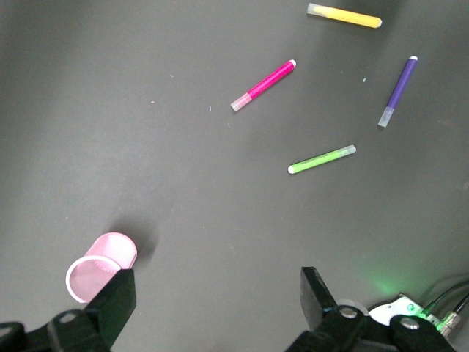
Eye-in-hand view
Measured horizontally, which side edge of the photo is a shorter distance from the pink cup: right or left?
Left.
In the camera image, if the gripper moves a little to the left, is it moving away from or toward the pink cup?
Toward.
